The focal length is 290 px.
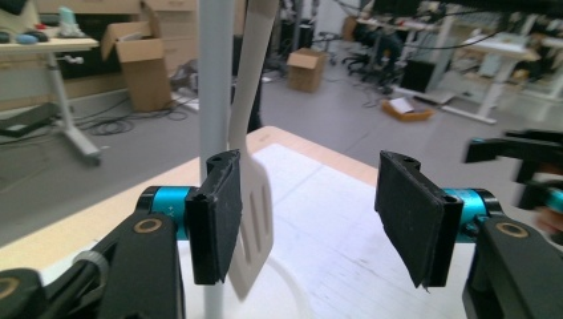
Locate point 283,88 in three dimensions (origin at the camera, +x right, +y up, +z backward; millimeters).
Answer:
(19, 751, -3047)

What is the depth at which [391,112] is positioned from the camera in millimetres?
2678

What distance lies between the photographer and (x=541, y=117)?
3219 mm

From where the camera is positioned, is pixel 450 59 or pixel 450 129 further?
pixel 450 59

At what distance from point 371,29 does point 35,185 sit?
376.8 cm

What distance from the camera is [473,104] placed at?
10.915ft

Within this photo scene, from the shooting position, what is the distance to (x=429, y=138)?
237.2 centimetres

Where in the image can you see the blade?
[252, 219]

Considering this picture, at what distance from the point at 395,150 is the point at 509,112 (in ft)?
7.218

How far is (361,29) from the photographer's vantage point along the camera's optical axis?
378.1 cm

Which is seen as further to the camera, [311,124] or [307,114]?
[307,114]

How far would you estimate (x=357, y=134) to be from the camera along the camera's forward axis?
228.0 cm

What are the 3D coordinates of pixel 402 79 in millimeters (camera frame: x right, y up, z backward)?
(1393, 924, -3300)

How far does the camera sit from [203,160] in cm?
19.1

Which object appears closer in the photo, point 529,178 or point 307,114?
point 529,178

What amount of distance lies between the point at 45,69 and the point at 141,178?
77.7cm

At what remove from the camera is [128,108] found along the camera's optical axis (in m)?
2.206

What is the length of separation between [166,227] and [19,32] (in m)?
1.605
